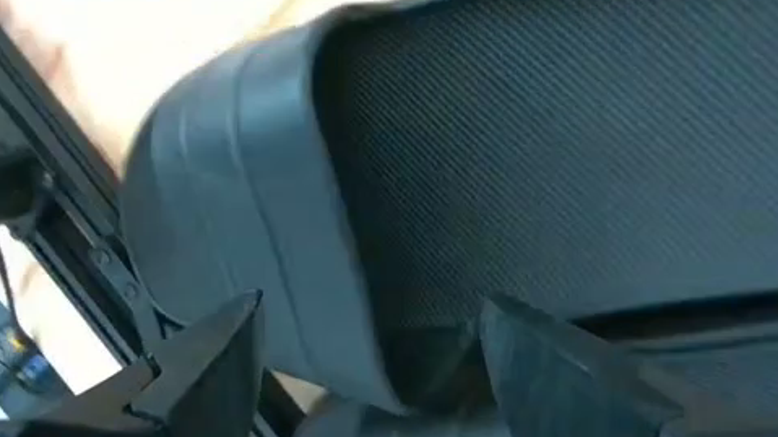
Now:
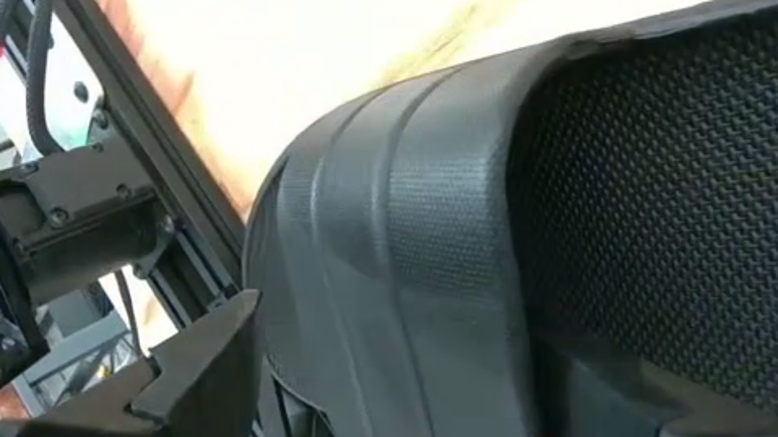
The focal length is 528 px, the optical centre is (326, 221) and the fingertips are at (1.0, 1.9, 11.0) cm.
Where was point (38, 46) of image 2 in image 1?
out of view
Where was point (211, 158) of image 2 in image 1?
[85, 120]
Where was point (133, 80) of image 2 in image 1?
[3, 48]
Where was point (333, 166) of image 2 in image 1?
[195, 107]
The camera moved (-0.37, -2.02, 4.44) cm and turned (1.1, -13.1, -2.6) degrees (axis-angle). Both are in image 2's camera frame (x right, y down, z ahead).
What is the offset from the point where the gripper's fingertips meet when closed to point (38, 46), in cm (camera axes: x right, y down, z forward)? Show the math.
Match in image 1: out of view, so can't triangulate
Depth ≈ 22.8 cm
Right of the camera ≈ -12.6 cm
Down from the camera ≈ -7.6 cm
Offset = (right, down, depth) - fingertips = (-12.6, -7.6, 22.8) - (1.0, 1.9, 11.0) = (-13.6, -9.5, 11.8) cm
Between the fingers? no
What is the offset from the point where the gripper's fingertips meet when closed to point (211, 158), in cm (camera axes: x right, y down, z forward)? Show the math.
Match in image 1: (85, 120)
Lens distortion: small
Without the rotation = (85, 120) rotated by (-1.1, 13.1, 2.6) degrees = (224, 130)
Parallax in y = 130 - 158 = -28 px
Pixels from centre = 130 - 221 = -91 px
Depth = (focal length * move down - pixels from centre * move ahead) / parallax = (528 * (-2.02) - (-91) * 4.44) / (-28) = (-1066.56 - (-404.04)) / (-28) = -662.52 / (-28) = 23.7 cm
Right of the camera = (x - centre x) * depth / focal length = (211 - 326) * 23.7 / 528 = -5.2 cm
Down from the camera = (y - centre y) * depth / focal length = (158 - 221) * 23.7 / 528 = -2.8 cm
Offset = (right, down, depth) - fingertips = (-5.2, -2.8, 23.7) - (1.0, 1.9, 11.0) = (-6.2, -4.7, 12.7) cm
Between the fingers? no
